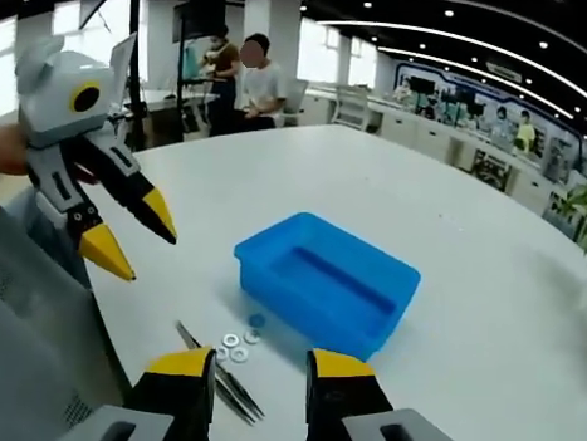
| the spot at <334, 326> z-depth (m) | 0.202 |
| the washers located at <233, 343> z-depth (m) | 0.220 |
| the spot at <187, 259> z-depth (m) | 0.307 |
